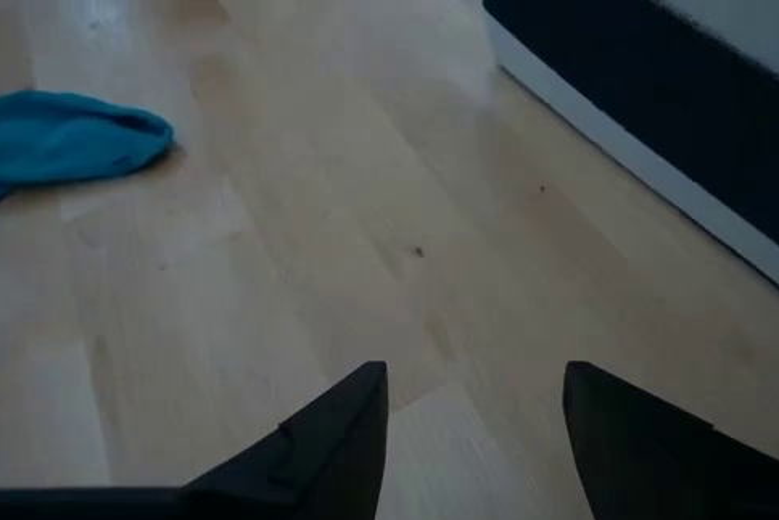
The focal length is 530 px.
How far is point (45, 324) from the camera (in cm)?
24.2
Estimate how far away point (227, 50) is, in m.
0.357
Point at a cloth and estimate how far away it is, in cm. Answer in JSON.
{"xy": [29, 137], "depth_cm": 28.0}
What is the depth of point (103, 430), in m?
0.208
